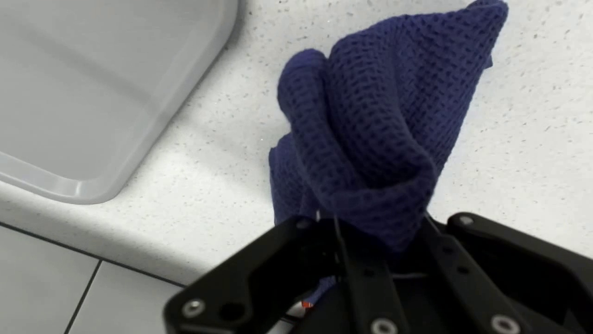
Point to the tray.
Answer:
(93, 101)

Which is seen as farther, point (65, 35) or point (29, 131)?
point (29, 131)

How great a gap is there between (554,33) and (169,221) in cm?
38.8

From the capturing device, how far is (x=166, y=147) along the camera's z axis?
1.006 feet

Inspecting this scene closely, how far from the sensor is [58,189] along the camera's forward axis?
1.073 ft

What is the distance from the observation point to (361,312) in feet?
0.242

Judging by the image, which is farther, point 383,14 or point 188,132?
point 188,132

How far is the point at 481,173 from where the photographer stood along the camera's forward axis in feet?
1.055

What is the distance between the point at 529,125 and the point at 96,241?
0.478 metres

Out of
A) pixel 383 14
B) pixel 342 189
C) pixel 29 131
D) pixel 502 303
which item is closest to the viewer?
pixel 502 303

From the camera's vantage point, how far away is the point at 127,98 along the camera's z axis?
26.4cm

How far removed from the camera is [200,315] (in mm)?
80

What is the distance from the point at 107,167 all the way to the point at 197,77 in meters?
0.148

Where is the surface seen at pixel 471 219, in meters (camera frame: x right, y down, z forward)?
(0.060, 0.020, 0.118)

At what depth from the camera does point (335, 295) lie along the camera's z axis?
89mm

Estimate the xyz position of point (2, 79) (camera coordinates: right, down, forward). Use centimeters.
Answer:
(-22.4, -6.3, 25.5)

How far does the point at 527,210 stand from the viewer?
1.177 feet

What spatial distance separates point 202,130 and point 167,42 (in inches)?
3.19
